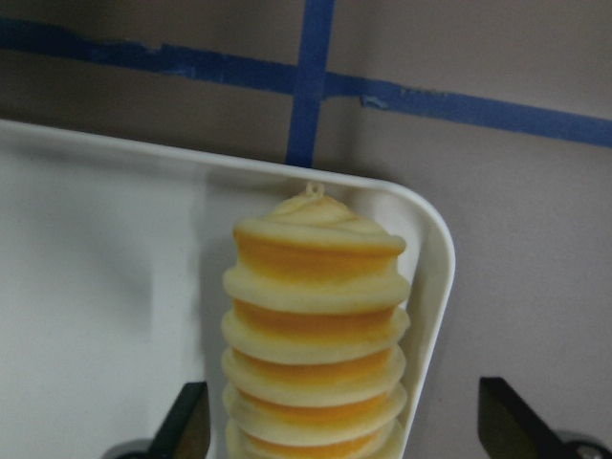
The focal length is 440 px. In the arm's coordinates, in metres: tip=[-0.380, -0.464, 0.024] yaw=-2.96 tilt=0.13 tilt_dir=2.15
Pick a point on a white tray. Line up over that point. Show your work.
White tray: pixel (118, 249)
Where the gripper would land: (340, 389)
Gap right in the image ~ -0.082 m
Gap up in the image ~ 0.049 m
Image right, in the arm's axes = (cos(yaw), sin(yaw)) = (cos(-2.96), sin(-2.96)) = (-0.984, -0.181)
Image up, in the arm's axes = (-sin(yaw), cos(yaw)) = (0.181, -0.984)
Move = gap right * image right + gap up * image up = -0.082 * (-0.984, -0.181) + 0.049 * (0.181, -0.984) = (0.090, -0.033) m
Target = tip + move = (-0.380, -0.464) + (0.090, -0.033) = (-0.290, -0.497) m
Length of the move = sqrt(0.090**2 + (-0.033)**2) = 0.096 m
Lined up to begin with (within 0.02 m)? 0.096 >= 0.02, so no
